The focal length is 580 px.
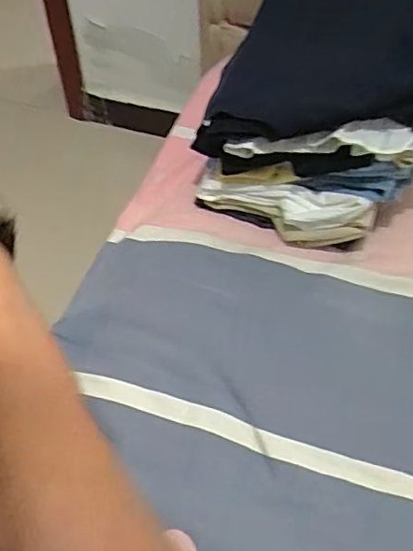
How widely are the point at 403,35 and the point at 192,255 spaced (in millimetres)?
423

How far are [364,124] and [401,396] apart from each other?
0.32m

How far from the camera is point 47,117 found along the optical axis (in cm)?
167.7

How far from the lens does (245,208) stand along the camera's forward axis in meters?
0.80

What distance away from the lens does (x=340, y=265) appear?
30.21 inches

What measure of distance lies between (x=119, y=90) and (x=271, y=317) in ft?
3.62

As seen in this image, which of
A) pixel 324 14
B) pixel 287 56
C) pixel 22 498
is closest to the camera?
pixel 22 498

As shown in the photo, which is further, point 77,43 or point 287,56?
point 77,43

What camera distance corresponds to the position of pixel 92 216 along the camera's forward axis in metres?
1.81

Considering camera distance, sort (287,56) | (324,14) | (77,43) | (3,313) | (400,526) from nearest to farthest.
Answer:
(3,313), (400,526), (287,56), (324,14), (77,43)

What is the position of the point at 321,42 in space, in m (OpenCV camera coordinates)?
(0.169, -0.342, 0.839)

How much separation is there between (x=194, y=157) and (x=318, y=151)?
27.4cm

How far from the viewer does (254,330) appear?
70.9cm

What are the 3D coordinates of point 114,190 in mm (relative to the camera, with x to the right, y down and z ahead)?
(-277, -255, 1730)

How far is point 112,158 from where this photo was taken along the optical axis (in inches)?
66.04

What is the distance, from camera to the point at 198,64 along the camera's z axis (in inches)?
54.59

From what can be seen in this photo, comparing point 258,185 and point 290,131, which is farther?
point 258,185

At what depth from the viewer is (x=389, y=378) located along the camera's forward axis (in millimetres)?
694

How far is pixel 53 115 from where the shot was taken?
1.67 meters

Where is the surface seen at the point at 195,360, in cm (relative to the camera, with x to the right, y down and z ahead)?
(-1.3, 10.0, 68.6)

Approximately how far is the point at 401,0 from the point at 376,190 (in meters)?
0.28

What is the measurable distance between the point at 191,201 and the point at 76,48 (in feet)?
2.96

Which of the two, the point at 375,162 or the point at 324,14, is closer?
the point at 375,162
